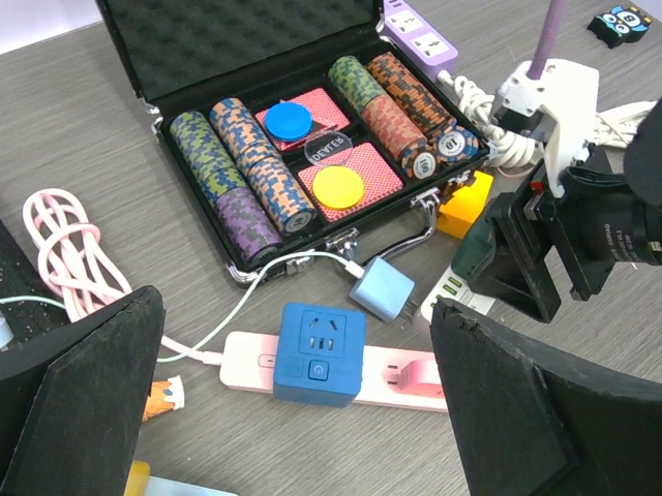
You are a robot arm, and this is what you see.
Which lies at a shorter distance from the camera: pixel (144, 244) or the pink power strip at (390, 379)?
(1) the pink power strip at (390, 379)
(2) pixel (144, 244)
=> 1
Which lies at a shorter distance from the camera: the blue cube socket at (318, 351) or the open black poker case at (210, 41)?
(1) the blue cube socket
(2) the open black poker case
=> 1
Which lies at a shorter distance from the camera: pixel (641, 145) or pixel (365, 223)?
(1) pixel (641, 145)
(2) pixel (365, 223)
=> 1
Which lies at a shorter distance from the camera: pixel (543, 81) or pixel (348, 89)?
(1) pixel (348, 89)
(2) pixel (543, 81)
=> 2
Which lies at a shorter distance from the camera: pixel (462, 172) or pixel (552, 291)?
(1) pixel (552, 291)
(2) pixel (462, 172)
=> 1
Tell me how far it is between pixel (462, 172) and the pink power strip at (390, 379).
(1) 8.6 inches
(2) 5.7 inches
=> 1
